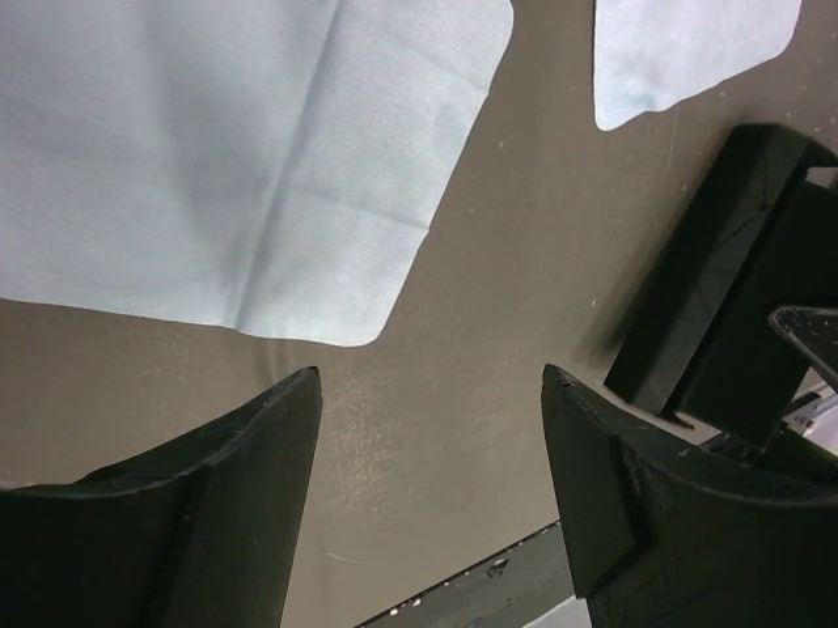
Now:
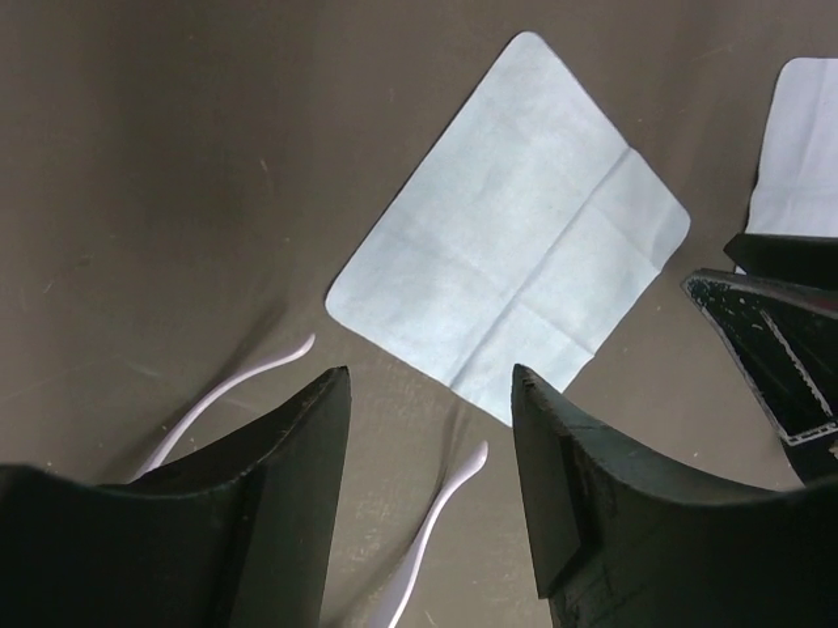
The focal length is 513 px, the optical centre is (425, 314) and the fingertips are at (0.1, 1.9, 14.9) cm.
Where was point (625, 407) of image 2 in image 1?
[493, 280]
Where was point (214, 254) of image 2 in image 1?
out of view
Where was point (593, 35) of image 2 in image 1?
out of view
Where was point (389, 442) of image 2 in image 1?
[186, 417]
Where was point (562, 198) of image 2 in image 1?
[293, 13]
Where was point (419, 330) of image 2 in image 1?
[150, 272]
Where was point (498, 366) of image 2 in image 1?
[295, 284]
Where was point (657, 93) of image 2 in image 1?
out of view
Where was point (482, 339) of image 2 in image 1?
[255, 255]
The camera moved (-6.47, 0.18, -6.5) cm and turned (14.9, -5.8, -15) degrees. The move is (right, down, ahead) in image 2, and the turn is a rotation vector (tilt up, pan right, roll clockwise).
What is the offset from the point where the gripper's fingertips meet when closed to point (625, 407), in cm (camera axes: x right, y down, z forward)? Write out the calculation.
In image 1: (493, 280)
Lens distortion: small
Without the rotation = (493, 280) rotated by (-14.9, 5.8, 15) degrees = (537, 441)
Shift in x = 537 - 625 = -88 px
Pixels from centre = 537 - 425 = 112 px
Depth = (focal length * move right - pixels from centre * move ahead) / shift = (513 * (-6.47) - 112 * (-6.5)) / (-88) = (-3319.11 - (-728)) / (-88) = -2591.11 / (-88) = 29.4 cm
Right of the camera = (x - centre x) * depth / focal length = (625 - 425) * 29.4 / 513 = 11.5 cm
Down from the camera = (y - centre y) * depth / focal length = (407 - 314) * 29.4 / 513 = 5.3 cm
From the fingertips = (right, down, depth) - fingertips = (11.5, 5.3, 29.4) - (0.1, 1.9, 14.9) = (11.4, 3.4, 14.5) cm
Between the fingers? no
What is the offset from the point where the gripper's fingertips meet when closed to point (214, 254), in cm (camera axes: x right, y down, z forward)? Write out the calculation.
In image 1: out of view, so can't triangulate
Estimated depth ≈ 19.0 cm
Right of the camera = (x - centre x) * depth / focal length = (214 - 425) * 19.0 / 513 = -7.8 cm
Down from the camera = (y - centre y) * depth / focal length = (254 - 314) * 19.0 / 513 = -2.2 cm
From the fingertips = (right, down, depth) - fingertips = (-7.8, -2.2, 19.0) - (0.1, 1.9, 14.9) = (-7.9, -4.1, 4.1) cm
Between the fingers? no
